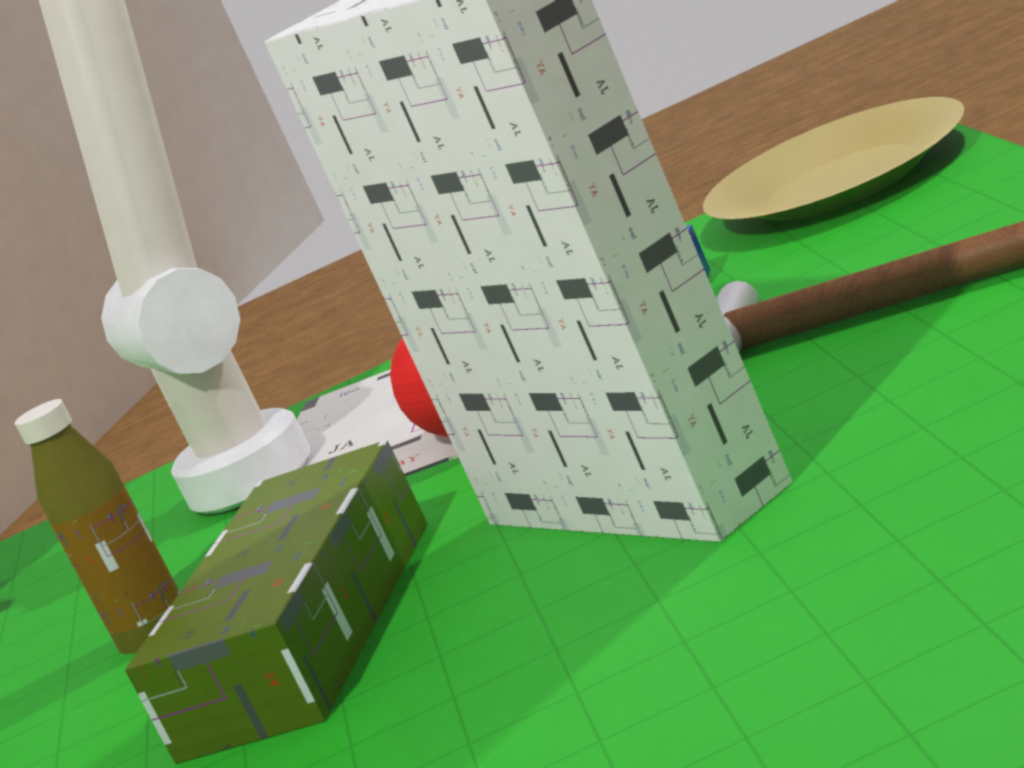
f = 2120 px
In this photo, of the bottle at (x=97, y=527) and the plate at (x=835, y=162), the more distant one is the plate.
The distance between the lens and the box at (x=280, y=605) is 1.05 m.
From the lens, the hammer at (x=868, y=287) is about 1.25 m away.
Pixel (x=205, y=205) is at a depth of 5.97 m.
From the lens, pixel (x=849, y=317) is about 1.27 m away.
